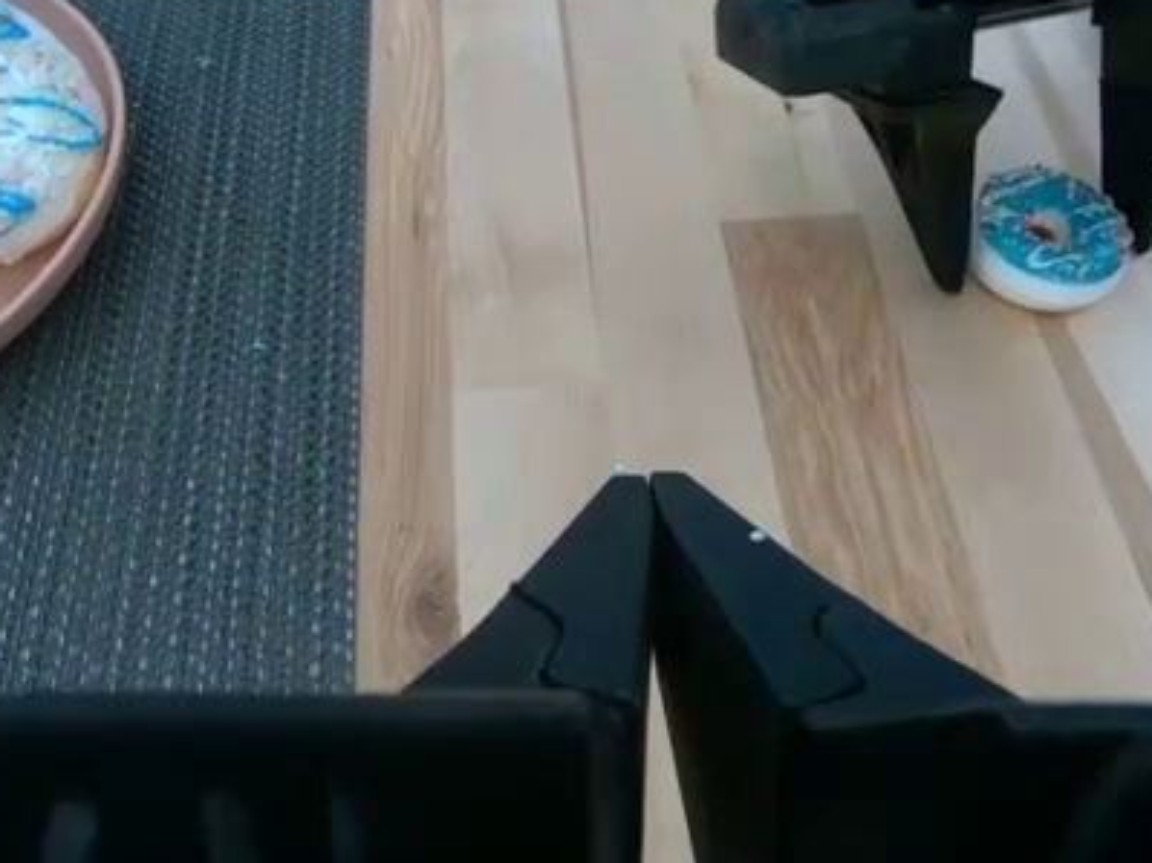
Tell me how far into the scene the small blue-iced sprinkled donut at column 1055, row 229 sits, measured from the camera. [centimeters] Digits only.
28
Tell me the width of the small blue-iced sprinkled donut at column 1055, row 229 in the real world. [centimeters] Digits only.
4
